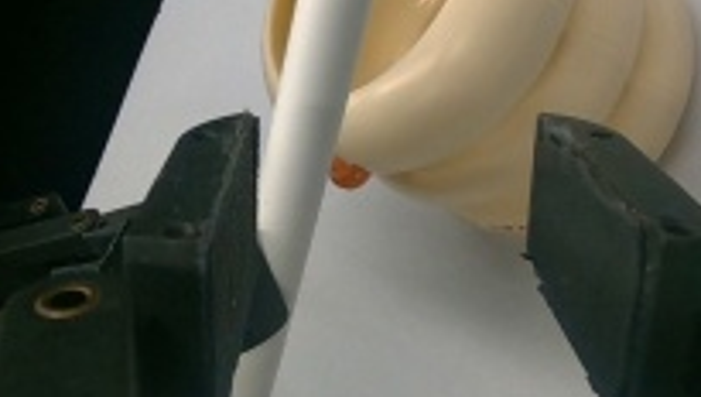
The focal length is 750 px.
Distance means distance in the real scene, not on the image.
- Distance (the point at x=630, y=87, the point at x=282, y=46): 10 centimeters
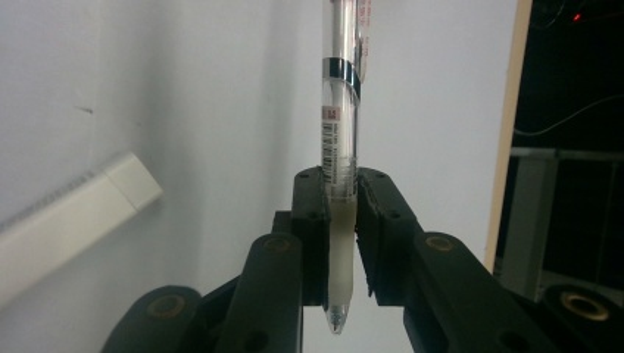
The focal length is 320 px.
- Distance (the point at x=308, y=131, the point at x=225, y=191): 6 centimeters
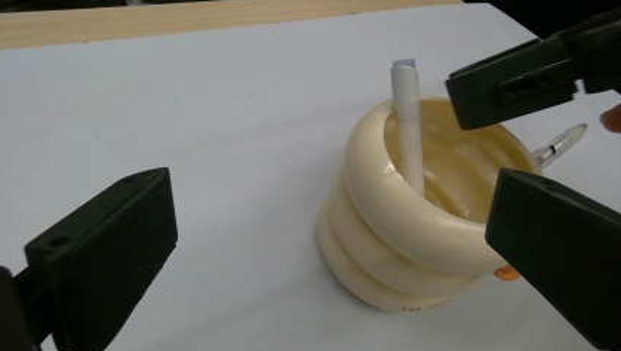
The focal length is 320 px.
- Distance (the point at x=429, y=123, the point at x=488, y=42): 35 centimeters
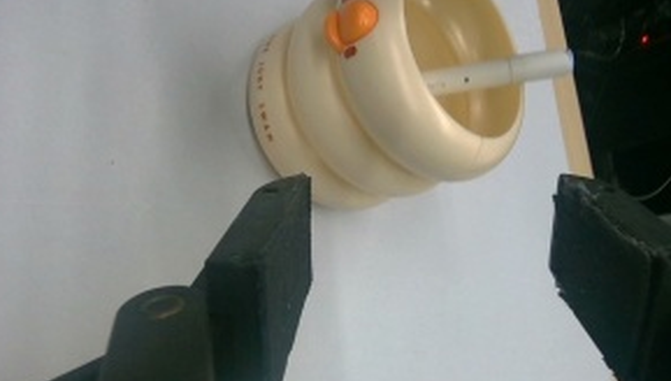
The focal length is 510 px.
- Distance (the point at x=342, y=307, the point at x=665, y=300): 20 centimeters
